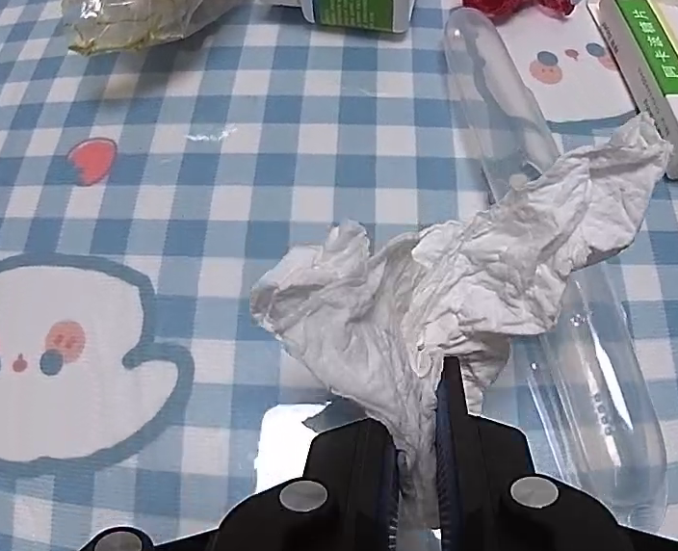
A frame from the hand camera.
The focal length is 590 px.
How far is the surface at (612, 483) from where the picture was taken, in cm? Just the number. 16.5
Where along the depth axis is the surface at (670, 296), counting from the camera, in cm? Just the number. 19.1
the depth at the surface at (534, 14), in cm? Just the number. 25.3
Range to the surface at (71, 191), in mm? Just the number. 214
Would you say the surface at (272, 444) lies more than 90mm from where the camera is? Yep
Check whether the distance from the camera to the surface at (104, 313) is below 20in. Yep
